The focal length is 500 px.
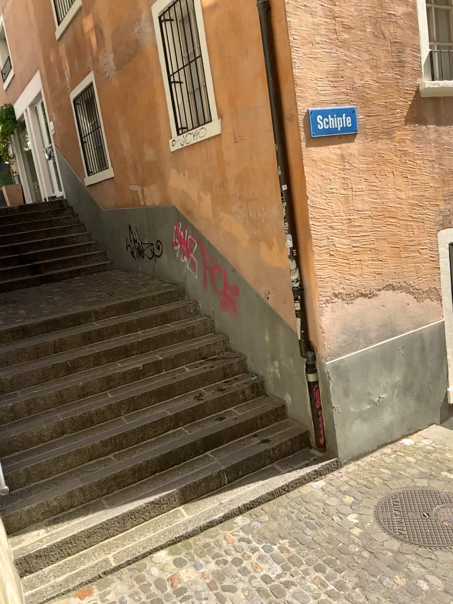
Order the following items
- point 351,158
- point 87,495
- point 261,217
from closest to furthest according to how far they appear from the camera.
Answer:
point 87,495 < point 351,158 < point 261,217

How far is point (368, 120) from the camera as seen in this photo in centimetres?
424

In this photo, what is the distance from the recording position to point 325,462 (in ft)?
14.2

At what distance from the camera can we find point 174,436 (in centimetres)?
441

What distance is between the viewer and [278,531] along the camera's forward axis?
3621mm

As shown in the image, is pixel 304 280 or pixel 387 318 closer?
pixel 304 280

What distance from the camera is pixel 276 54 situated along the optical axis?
385 centimetres

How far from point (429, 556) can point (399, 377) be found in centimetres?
181

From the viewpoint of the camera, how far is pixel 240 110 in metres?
4.46

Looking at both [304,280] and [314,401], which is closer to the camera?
[304,280]

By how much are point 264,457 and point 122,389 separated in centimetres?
148

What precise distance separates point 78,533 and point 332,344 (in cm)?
245

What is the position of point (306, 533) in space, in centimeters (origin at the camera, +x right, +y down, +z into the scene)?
(56, 164, 355)

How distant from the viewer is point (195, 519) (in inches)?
149

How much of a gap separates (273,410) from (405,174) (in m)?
2.49

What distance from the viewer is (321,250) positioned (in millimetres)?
4117

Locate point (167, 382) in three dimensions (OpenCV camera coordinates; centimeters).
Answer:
(-59, 81, 497)

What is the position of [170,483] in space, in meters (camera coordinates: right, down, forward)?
(-0.46, 1.46, 4.02)

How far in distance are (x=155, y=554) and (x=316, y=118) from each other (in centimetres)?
344

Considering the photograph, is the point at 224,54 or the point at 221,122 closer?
the point at 224,54

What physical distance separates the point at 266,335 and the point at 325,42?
8.28ft

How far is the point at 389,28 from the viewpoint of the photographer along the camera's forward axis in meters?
4.24

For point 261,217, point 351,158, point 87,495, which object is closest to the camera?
point 87,495
